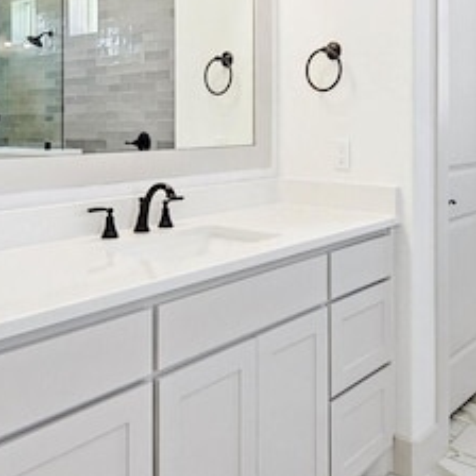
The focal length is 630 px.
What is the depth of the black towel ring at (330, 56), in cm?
230.9
